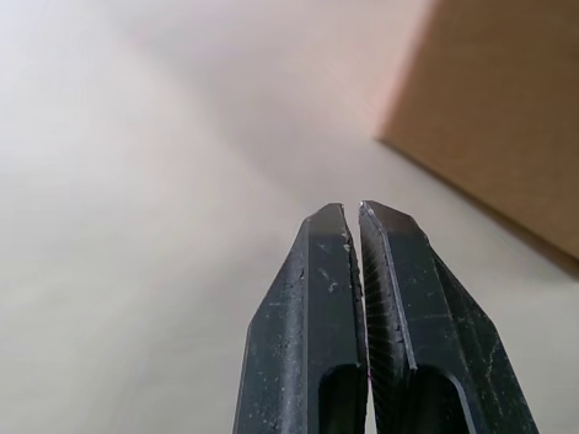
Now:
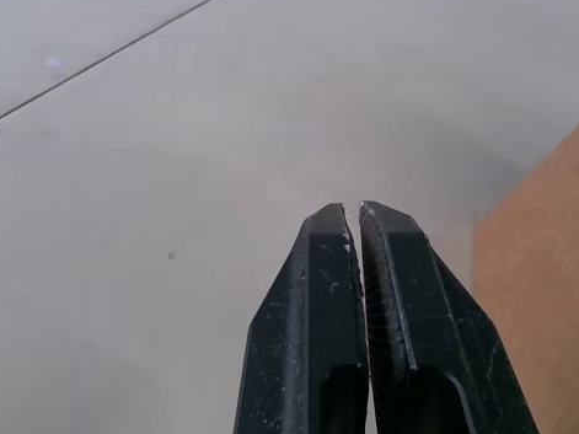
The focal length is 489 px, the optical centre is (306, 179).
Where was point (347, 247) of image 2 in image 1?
on the gripper
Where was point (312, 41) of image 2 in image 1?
out of view
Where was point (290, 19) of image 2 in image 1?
out of view
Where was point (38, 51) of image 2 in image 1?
out of view
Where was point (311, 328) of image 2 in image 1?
on the gripper
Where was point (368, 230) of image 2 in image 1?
on the gripper
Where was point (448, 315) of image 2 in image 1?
on the gripper
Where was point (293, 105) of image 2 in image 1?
out of view
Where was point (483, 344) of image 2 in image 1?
on the gripper
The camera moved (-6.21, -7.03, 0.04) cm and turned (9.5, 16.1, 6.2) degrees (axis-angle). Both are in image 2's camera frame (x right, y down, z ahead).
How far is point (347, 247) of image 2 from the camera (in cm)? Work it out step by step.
Same point in image 1: it moves with the camera, so can't triangulate
Estimated depth: about 7.5 cm
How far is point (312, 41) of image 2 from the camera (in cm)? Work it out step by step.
Same point in image 1: out of view, so can't triangulate
Estimated depth: about 24.5 cm
